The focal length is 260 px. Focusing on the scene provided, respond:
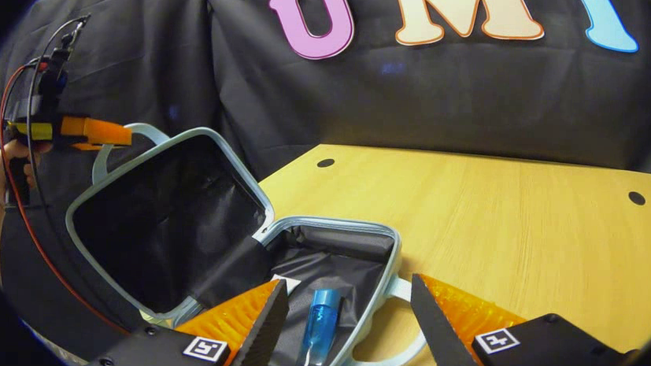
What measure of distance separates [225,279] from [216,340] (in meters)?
0.299

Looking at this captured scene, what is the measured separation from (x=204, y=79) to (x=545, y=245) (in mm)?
1171

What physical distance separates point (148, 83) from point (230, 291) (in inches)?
32.51

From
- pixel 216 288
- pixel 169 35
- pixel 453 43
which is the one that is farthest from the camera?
pixel 169 35

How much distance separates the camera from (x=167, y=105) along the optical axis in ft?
2.515

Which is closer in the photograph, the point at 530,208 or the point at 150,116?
the point at 530,208

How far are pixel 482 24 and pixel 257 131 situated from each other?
86.9cm

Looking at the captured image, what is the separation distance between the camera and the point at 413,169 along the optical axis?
0.605m

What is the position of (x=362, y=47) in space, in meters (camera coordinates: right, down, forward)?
(0.093, -0.412, 0.586)

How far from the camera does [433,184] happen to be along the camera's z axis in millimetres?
529

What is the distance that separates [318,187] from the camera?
25.42 inches

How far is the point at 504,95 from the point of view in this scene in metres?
0.466

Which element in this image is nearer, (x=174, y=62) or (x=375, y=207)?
(x=375, y=207)

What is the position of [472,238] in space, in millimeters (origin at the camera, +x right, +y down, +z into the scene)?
(243, 107, 363)

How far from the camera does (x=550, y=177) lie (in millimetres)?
418

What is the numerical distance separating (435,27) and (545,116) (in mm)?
369

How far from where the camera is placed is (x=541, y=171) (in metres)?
0.451

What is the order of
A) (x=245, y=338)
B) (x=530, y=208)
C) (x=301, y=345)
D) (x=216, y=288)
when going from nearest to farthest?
(x=245, y=338) → (x=301, y=345) → (x=216, y=288) → (x=530, y=208)

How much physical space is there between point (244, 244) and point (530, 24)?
0.805 metres

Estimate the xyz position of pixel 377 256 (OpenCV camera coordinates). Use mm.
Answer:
(74, 122, 352)

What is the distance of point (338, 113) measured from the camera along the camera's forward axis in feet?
2.470

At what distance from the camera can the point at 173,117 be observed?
2.641 ft

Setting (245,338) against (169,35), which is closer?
(245,338)
